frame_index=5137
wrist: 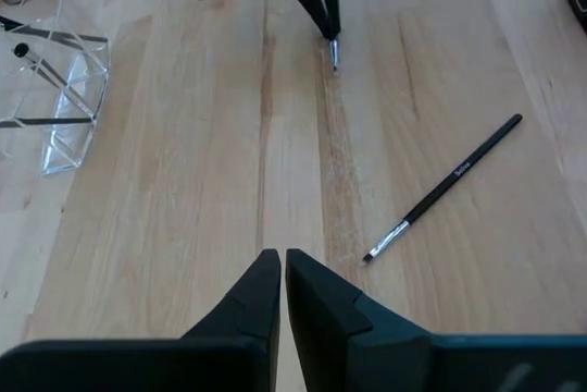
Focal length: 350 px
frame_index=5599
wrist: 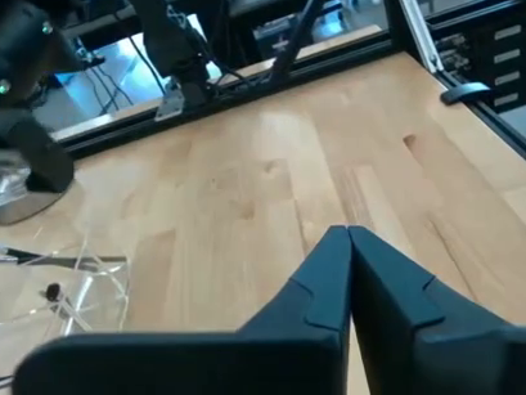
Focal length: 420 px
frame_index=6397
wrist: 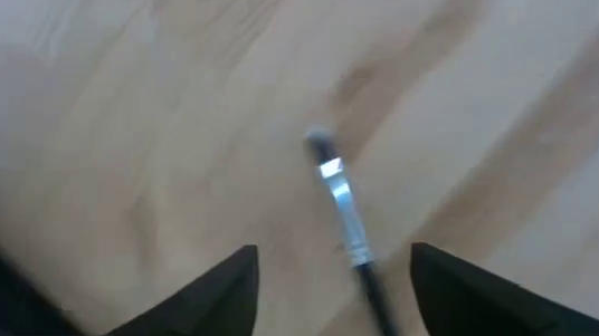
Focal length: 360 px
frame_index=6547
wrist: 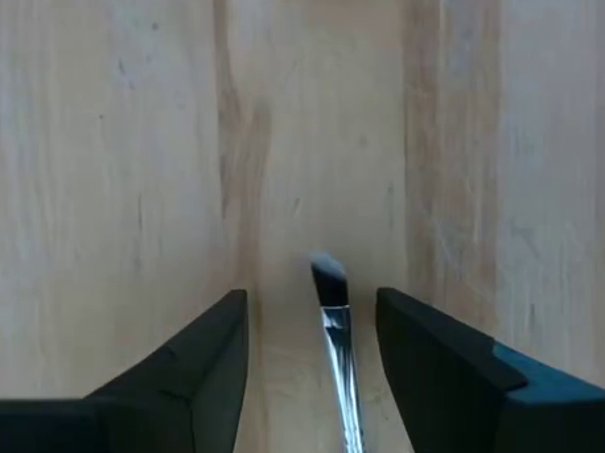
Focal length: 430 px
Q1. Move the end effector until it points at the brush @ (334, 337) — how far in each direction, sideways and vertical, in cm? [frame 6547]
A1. 0.7 cm to the right, 0.6 cm down

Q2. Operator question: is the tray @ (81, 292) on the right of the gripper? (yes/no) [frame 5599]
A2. no

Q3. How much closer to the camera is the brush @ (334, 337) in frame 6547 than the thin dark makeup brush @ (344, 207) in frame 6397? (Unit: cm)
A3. 3.4 cm

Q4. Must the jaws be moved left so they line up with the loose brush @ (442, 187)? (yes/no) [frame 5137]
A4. no

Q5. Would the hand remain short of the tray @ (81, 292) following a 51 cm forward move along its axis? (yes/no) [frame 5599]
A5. no

